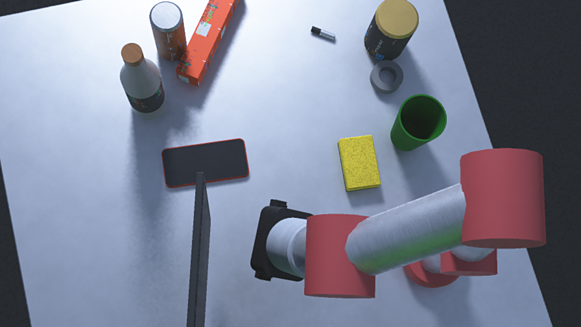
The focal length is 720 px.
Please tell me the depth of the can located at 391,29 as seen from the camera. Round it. 1.2 m
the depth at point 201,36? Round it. 1.2 m
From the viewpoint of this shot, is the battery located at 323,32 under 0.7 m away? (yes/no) No
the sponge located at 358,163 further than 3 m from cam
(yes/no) No
